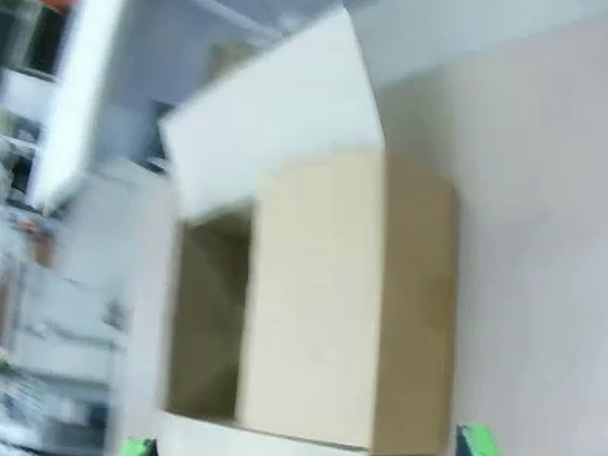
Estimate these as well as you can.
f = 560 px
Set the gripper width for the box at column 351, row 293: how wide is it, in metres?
0.182 metres
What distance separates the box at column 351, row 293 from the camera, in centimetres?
Around 43.6 centimetres.
